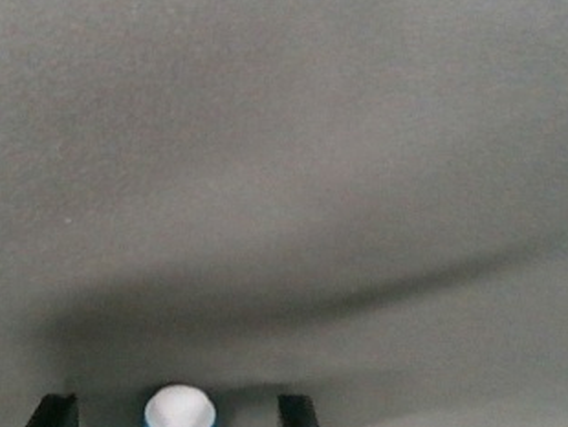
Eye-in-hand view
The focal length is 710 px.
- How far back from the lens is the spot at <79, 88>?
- Around 11.3 centimeters.
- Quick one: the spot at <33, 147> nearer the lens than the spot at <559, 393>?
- yes
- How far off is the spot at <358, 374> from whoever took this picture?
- 15.7 centimeters, roughly.
